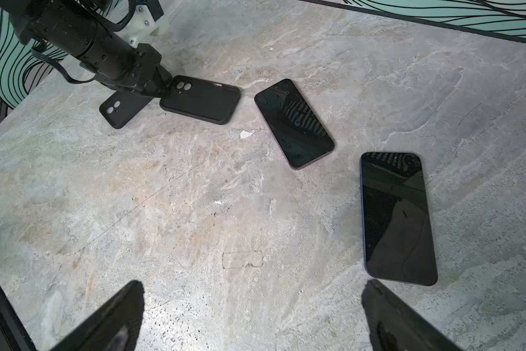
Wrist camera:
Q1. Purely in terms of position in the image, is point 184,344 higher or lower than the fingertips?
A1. Lower

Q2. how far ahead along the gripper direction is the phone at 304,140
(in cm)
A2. 24.8 centimeters

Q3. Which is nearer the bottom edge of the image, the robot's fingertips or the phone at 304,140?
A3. The robot's fingertips

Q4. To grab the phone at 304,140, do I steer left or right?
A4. Right

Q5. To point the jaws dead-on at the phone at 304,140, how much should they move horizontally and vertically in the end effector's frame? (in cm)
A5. 8.3 centimeters to the right; 2.8 centimeters down

